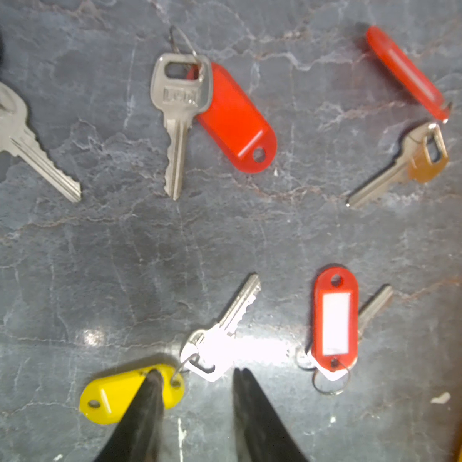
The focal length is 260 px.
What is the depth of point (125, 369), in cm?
12.2
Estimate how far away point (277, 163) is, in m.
0.117
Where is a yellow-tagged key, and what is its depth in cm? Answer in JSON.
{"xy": [108, 393], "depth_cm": 11.8}
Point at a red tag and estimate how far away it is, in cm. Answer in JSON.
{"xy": [334, 352], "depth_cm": 12.9}
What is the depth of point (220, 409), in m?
0.130
